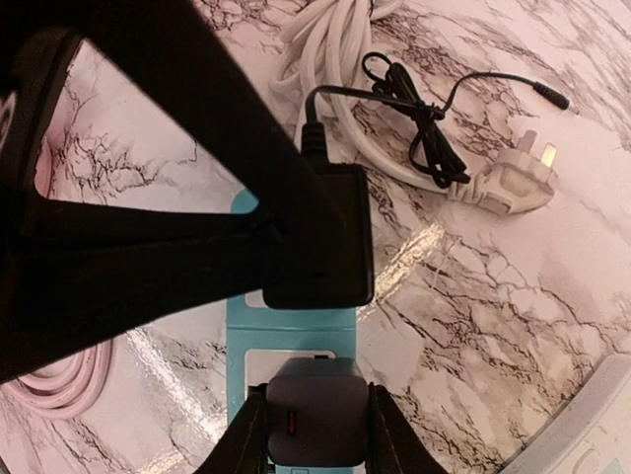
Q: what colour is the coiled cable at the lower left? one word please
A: pink
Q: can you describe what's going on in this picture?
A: a black gripper is holding a dark, boxy object over a marble-patterned surface. beneath it is a teal strip with pale sections, and another black adapter sits further up the strip. there are coiled cables around it, including a bundled black one, a thick white one and a pink one.
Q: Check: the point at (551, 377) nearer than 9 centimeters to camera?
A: No
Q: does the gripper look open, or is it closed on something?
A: closed on a dark block
